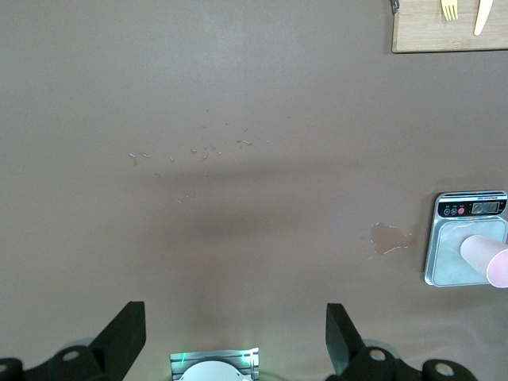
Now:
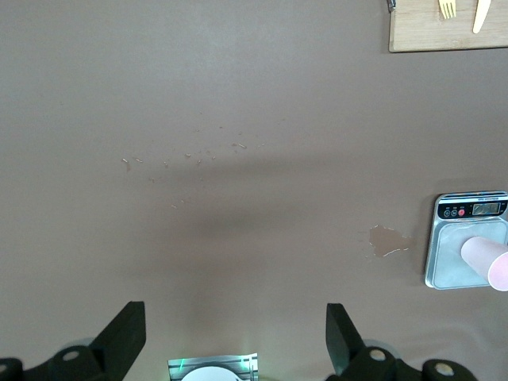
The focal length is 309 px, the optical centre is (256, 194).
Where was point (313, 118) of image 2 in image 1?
[317, 116]
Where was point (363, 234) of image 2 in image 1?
[365, 231]
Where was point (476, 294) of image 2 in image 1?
[475, 292]
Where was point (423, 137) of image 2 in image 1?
[424, 137]
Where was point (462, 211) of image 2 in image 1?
[461, 210]
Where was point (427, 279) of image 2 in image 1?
[427, 277]
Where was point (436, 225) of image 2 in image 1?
[436, 223]
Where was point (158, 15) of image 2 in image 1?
[167, 13]
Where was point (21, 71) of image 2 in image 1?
[32, 65]
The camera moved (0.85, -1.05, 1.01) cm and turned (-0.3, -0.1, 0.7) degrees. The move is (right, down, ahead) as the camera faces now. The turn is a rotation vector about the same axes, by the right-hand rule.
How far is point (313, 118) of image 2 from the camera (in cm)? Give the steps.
Match in image 1: (317, 116)
Lens distortion: small
With the camera's turn undone = (317, 116) rotated by (0.3, 0.1, -0.7) degrees = (317, 114)
Parallax in x = 317 − 313 = 4 px, too small to triangulate
Depth by eye ≈ 53.3 cm
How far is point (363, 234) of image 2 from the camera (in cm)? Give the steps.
Match in image 1: (365, 231)
Lens distortion: small
With the camera's turn undone = (365, 231) rotated by (0.3, 0.1, -0.7) degrees = (366, 228)
Parallax in y = 228 − 234 = -6 px, too small to triangulate
Depth by eye ≈ 60.7 cm
